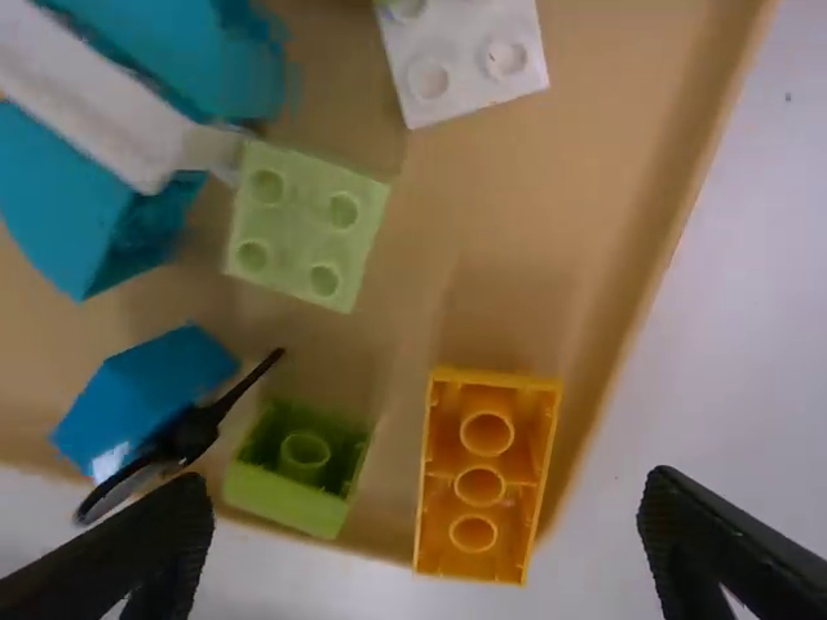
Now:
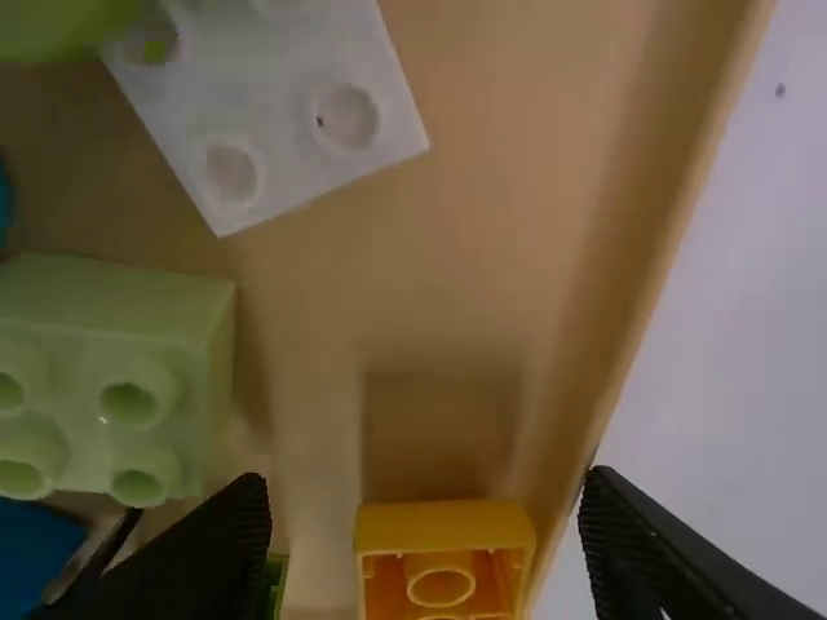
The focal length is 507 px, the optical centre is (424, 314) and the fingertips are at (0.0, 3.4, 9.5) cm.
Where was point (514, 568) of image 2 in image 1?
[546, 417]
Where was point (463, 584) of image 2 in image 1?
[504, 434]
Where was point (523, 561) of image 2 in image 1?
[554, 408]
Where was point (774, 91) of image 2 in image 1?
[784, 98]
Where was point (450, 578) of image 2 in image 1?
[495, 426]
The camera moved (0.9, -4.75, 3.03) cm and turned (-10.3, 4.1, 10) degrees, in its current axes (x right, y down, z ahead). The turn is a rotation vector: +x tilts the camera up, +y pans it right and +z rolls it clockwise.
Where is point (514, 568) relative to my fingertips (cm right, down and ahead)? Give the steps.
In image 1: (546, 417)
Lens distortion: small
Corrected for the turn = (546, 417) rotated by (10.3, -4.1, -10) degrees = (514, 305)
Shift in y = 305 − 568 = -263 px
Pixels from centre = 305 − 314 = -9 px
Depth = (focal length × move down − pixels from centre × move ahead) ÷ shift = (507 × (-4.75) − (-9) × 3.03) ÷ (-263) = (-2408.25 − (-27.27)) ÷ (-263) = -2380.98 ÷ (-263) = 9.1 cm
Right of the camera = (x − centre x) × depth ÷ focal length = (514 − 424) × 9.1 ÷ 507 = 1.6 cm
Down from the camera = (y − centre y) × depth ÷ focal length = (568 − 314) × 9.1 ÷ 507 = 4.6 cm
From the fingertips = (right, down, depth) − fingertips = (1.6, 4.6, 9.1) − (0.0, 3.4, 9.5) = (1.6, 1.2, -0.4) cm
Is that point where the fingertips would close? yes
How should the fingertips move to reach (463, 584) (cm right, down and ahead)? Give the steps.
In image 1: (504, 434)
Lens distortion: small
Corrected for the turn = (504, 434) rotated by (10.3, -4.1, -10) degrees = (477, 328)
Shift in y = 328 − 584 = -256 px
Pixels from centre = 328 − 314 = 14 px
Depth = (focal length × move down − pixels from centre × move ahead) ÷ shift = (507 × (-4.75) − 14 × 3.03) ÷ (-256) = (-2408.25 − 42.42) ÷ (-256) = -2450.67 ÷ (-256) = 9.6 cm
Right of the camera = (x − centre x) × depth ÷ focal length = (463 − 424) × 9.6 ÷ 507 = 0.7 cm
Down from the camera = (y − centre y) × depth ÷ focal length = (584 − 314) × 9.6 ÷ 507 = 5.1 cm
From the fingertips = (right, down, depth) − fingertips = (0.7, 5.1, 9.6) − (0.0, 3.4, 9.5) = (0.7, 1.7, 0.1) cm
Is that point where the fingertips would close? maybe
